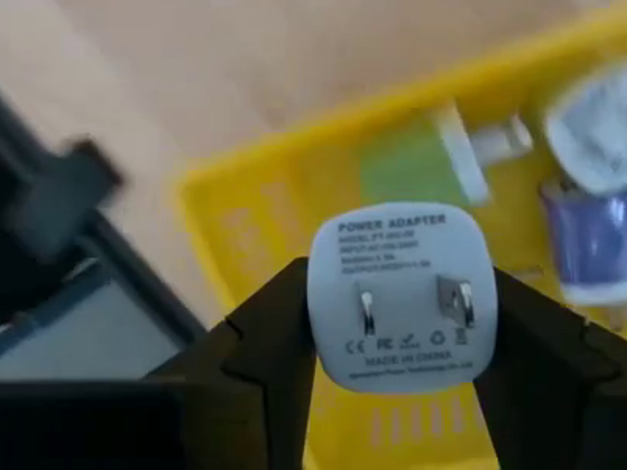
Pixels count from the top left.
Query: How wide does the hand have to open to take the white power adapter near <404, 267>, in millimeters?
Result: 30 mm
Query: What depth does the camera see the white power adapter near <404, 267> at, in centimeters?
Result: 8.1 cm
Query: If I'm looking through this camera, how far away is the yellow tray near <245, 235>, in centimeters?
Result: 17.2 cm
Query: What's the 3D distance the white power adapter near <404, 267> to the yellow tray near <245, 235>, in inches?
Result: 4.0 in
